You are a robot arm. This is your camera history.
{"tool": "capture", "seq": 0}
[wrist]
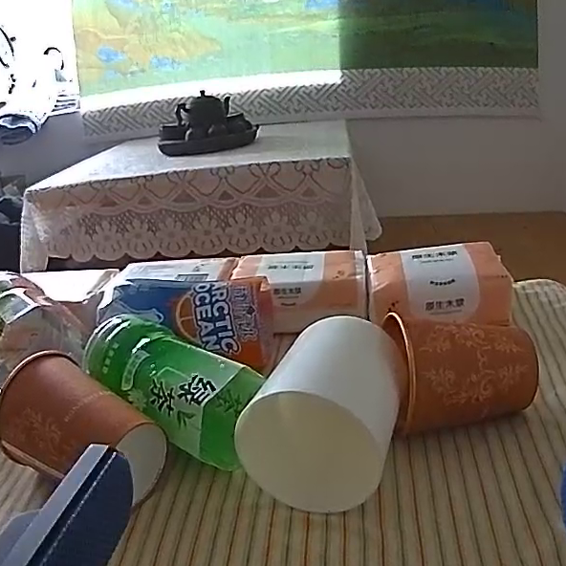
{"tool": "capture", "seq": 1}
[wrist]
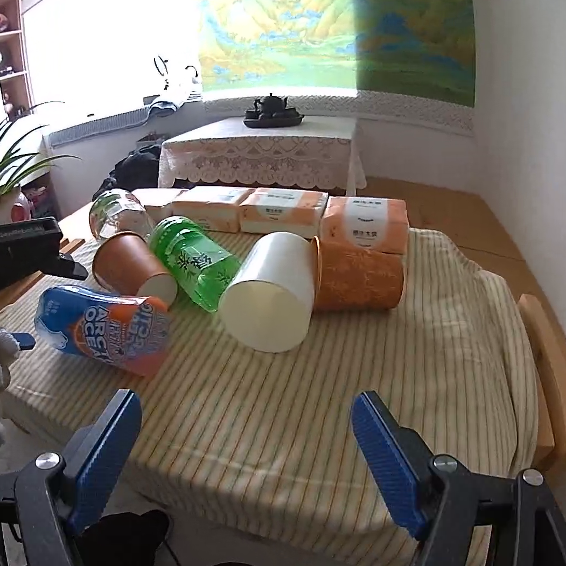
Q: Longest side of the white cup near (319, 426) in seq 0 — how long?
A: 10.8 cm
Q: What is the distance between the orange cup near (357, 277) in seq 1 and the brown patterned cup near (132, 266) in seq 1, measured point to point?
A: 21.3 cm
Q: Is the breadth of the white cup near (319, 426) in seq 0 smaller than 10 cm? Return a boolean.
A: true
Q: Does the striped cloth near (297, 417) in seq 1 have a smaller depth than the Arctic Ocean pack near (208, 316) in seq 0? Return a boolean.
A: true
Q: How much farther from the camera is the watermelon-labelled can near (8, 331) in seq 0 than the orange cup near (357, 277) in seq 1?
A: 6.2 cm
